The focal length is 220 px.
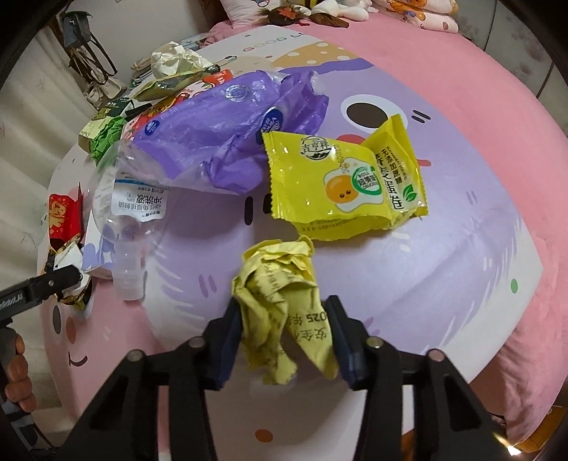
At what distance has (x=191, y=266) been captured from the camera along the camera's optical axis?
148 mm

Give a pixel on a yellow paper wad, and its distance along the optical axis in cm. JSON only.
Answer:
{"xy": [280, 301], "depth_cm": 8.8}

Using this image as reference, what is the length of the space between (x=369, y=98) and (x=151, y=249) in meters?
0.25

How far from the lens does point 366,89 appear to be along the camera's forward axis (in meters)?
0.18

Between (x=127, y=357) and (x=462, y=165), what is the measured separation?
0.26 meters

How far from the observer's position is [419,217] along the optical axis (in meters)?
0.13

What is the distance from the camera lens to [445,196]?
13.5 centimetres

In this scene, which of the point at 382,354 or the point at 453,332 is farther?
the point at 453,332

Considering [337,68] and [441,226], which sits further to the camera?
[337,68]

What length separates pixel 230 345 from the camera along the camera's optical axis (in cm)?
8.0

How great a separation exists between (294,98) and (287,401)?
7.81 inches

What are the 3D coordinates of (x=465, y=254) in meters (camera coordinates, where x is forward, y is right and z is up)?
(0.121, 0.135, -0.007)

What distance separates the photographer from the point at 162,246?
0.16m

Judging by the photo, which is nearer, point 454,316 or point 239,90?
point 454,316

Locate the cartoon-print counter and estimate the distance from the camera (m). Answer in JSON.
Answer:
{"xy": [462, 270], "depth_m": 0.118}

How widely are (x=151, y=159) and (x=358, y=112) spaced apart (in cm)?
18.0

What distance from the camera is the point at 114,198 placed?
125 mm

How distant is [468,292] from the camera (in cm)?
11.3

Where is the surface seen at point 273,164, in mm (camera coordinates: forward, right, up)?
(111, -6, 43)
